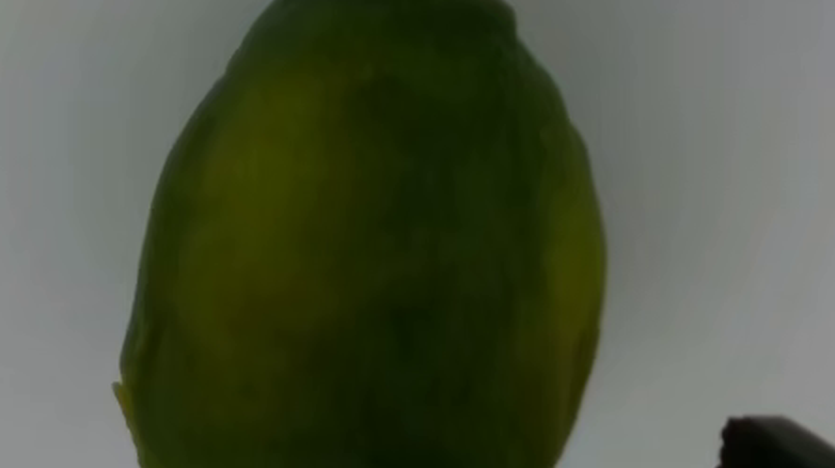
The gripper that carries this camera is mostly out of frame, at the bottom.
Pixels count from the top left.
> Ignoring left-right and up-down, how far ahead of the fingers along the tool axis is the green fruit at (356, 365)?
The forward distance from the fingertips along the gripper's pointing direction to the green fruit at (356, 365) is 1.2 cm.
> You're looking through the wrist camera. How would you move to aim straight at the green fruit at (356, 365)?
To center the green fruit at (356, 365) on the tool axis, the gripper moves 0.2 cm right and 0.5 cm up.
